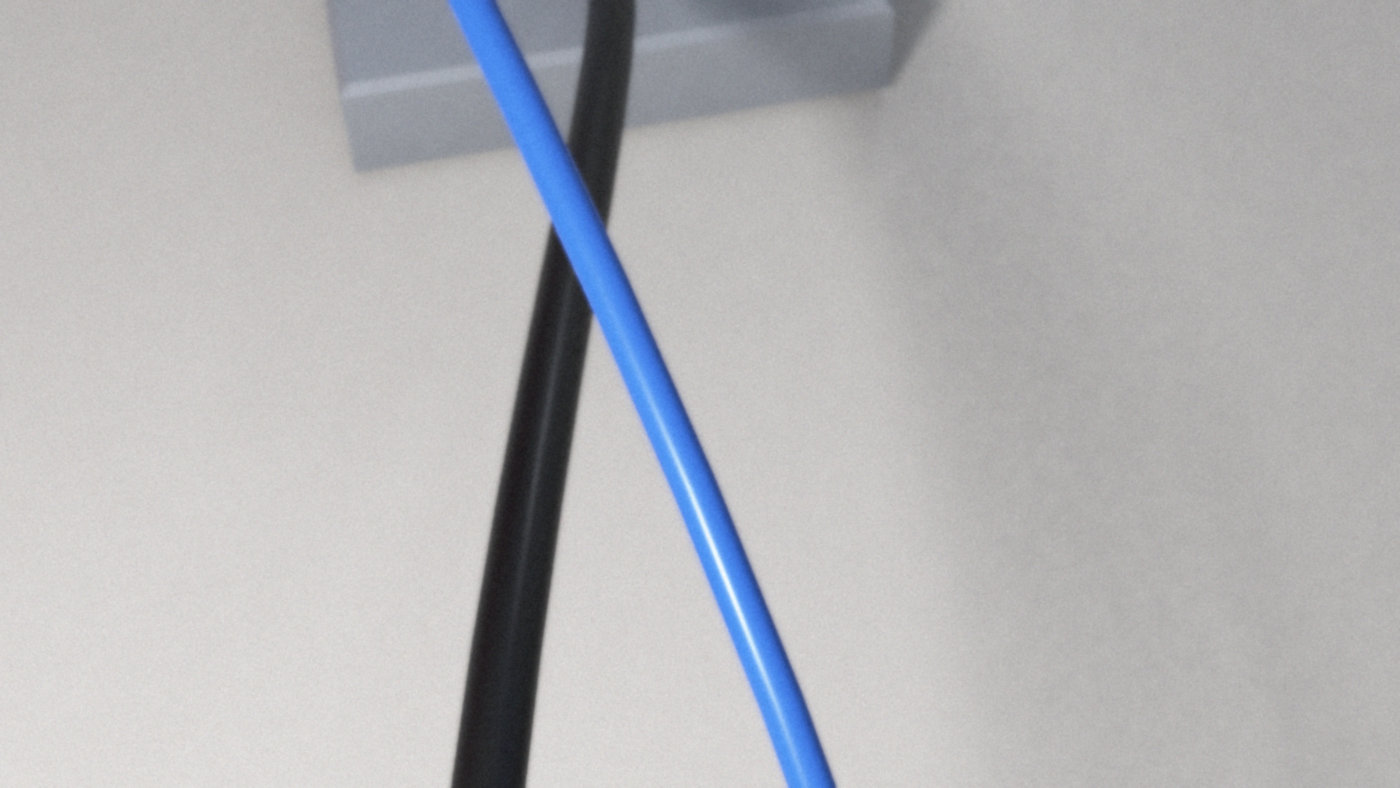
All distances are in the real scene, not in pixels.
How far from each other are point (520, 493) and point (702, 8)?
242 mm

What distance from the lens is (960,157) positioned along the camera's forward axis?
1.941 ft

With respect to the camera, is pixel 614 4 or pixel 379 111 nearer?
pixel 614 4

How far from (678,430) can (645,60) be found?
0.263 metres

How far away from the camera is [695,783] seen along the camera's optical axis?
0.519 m

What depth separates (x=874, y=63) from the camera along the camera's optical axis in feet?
1.938

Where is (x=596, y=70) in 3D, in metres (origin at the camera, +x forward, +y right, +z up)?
(0.460, -0.017, 0.053)

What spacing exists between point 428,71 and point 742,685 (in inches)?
5.58

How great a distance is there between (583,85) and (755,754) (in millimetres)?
138

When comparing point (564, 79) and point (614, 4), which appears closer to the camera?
point (614, 4)

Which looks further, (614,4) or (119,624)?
(119,624)

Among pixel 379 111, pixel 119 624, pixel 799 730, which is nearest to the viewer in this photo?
pixel 799 730

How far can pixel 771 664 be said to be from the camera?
1.047 ft

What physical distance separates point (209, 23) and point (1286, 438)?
0.248 metres

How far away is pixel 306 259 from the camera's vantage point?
580mm

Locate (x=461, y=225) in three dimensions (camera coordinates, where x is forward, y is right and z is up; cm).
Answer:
(58.4, -5.0, 3.5)

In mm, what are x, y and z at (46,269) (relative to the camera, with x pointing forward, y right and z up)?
(580, -136, 26)

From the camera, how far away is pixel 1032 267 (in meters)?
0.577

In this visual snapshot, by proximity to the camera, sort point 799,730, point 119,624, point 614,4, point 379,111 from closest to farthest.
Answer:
point 799,730 < point 614,4 < point 119,624 < point 379,111

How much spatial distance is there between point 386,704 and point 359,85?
0.128m

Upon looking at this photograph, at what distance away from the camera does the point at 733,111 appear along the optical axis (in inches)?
23.46

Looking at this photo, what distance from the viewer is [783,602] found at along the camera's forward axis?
0.538 m

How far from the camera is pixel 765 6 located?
575 mm
